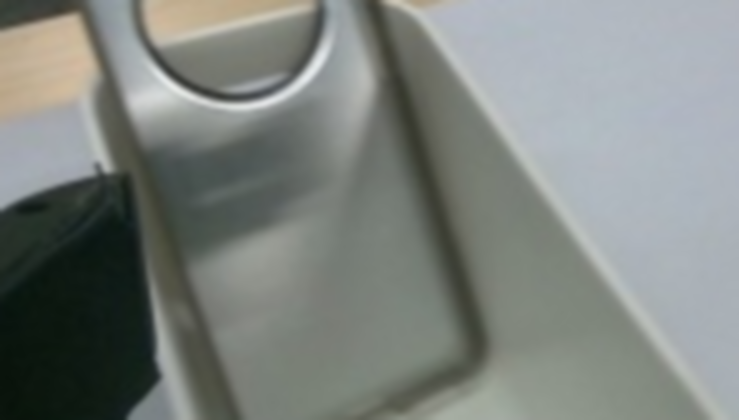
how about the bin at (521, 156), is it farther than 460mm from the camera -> nope
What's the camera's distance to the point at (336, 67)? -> 249mm
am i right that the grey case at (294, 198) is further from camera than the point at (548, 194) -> yep
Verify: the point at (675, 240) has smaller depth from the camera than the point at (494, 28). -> yep
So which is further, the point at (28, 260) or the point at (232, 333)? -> the point at (232, 333)
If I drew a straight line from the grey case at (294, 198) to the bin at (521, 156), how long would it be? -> 75mm
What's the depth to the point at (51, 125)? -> 366mm
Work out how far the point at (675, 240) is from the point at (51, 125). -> 257mm
